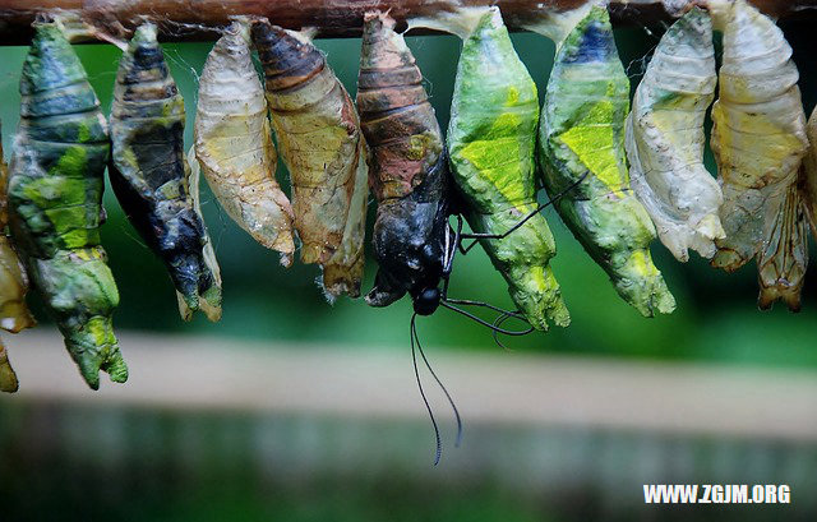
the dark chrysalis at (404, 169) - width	0.9 centimeters.
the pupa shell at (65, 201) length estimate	4.2 centimeters.
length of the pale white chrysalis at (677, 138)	2.8 centimeters.
